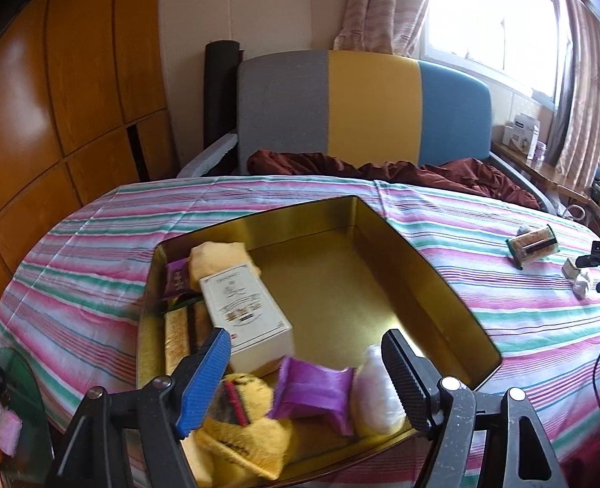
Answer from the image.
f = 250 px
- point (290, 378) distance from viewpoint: 160 mm
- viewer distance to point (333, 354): 208 mm
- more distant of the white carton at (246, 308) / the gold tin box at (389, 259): The gold tin box
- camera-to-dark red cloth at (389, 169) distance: 511 mm
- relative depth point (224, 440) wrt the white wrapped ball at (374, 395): -24 mm
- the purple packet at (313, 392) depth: 144 mm
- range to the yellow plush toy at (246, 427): 119 mm
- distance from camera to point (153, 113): 994 mm
